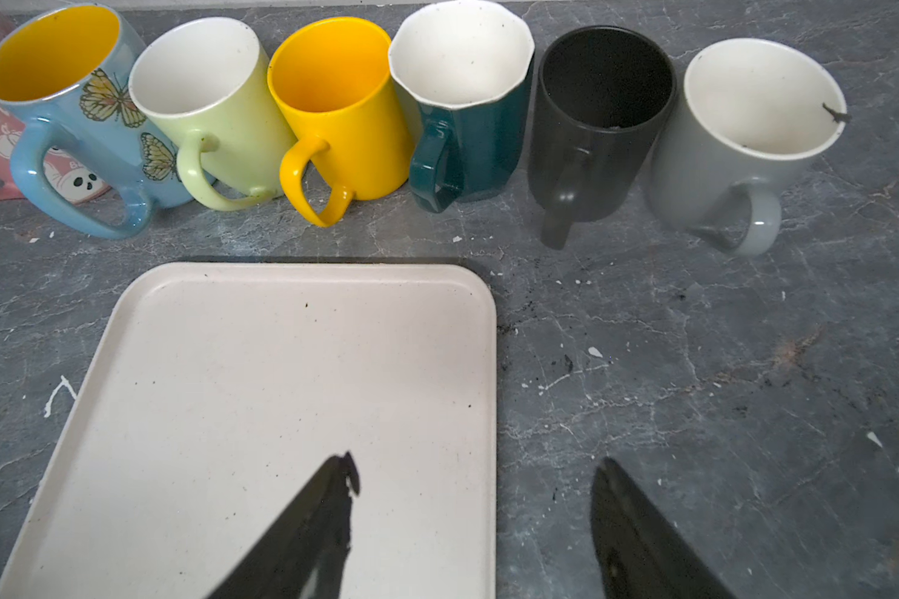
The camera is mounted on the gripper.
**Moving the handle at (312, 145) horizontally to reach the black mug at (607, 86): right or left?**
Right.

**Gripper should back off from the black mug at (607, 86). Down or up in the image?**
Down.

